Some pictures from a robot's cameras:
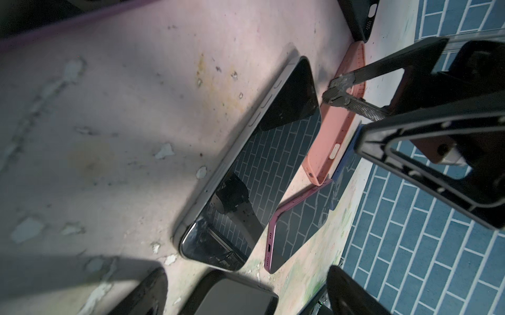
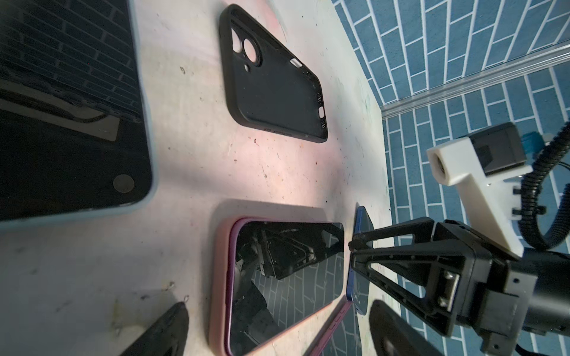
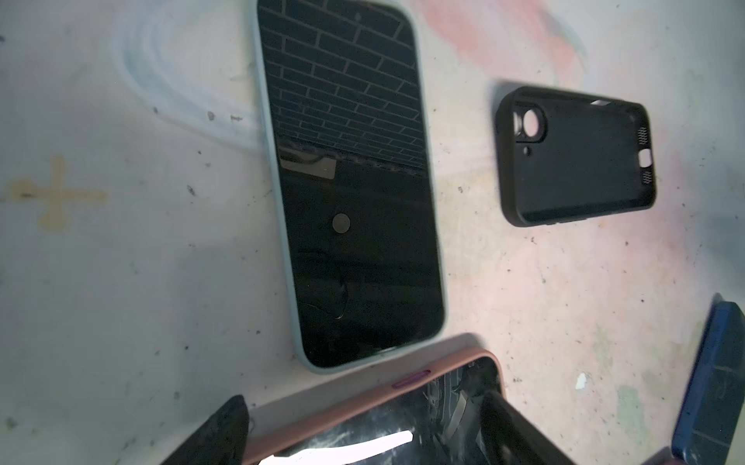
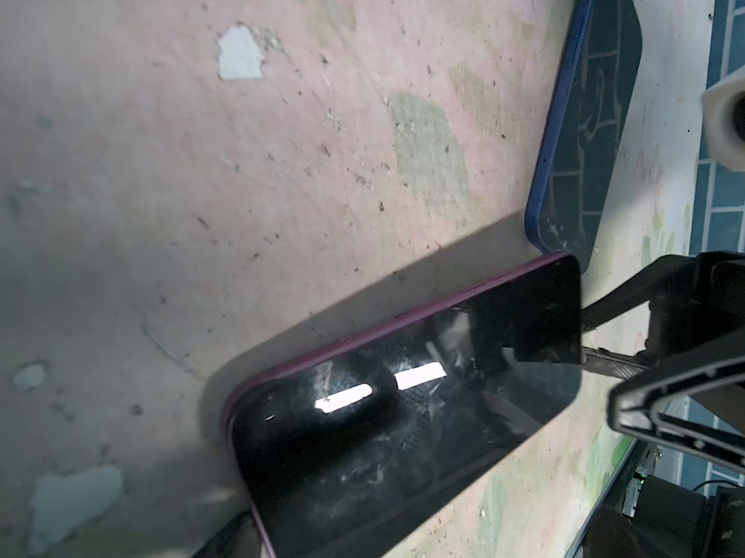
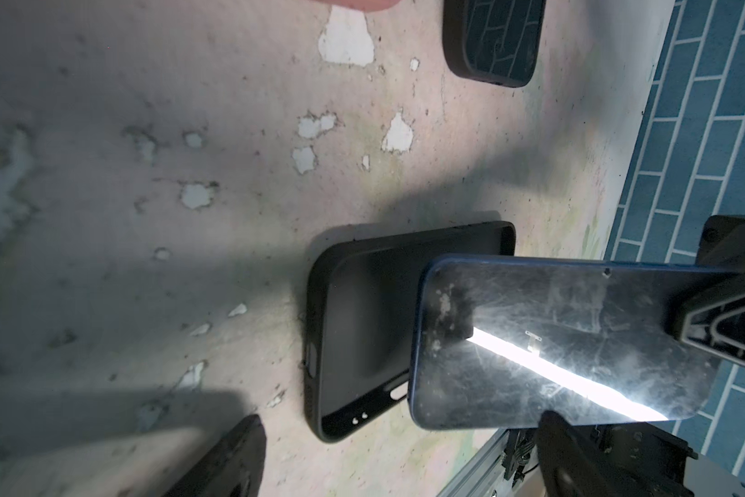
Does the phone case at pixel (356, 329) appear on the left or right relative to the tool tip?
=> Left
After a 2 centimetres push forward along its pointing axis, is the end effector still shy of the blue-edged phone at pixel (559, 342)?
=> Yep
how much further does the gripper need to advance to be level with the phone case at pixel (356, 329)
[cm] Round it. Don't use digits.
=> Three centimetres
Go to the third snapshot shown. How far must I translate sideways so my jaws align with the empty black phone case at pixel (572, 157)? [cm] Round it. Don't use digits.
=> Right fourteen centimetres
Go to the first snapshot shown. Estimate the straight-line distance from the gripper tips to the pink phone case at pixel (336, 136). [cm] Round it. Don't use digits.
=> Twenty-one centimetres
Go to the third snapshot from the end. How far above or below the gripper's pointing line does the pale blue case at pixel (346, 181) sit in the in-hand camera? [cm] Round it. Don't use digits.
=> Up six centimetres
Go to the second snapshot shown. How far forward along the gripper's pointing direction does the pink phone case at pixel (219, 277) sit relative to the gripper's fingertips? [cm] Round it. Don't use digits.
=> Two centimetres
